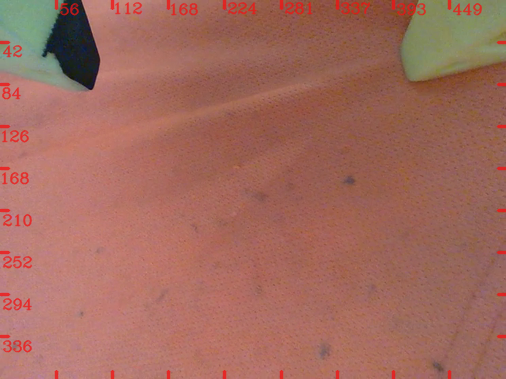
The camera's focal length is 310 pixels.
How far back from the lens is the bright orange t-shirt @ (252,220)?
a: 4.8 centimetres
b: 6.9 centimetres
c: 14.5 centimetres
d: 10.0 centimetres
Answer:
d
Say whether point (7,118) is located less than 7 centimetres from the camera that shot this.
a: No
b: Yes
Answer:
a
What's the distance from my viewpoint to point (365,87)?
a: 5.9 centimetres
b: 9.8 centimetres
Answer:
b
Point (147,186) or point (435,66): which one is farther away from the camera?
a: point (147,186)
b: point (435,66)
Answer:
a
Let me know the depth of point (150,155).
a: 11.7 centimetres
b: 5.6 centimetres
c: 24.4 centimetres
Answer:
a
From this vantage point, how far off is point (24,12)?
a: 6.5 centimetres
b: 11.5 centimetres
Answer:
a
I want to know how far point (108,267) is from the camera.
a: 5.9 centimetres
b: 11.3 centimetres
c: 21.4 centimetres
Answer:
b
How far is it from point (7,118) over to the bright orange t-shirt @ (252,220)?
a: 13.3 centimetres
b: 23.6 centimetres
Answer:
a
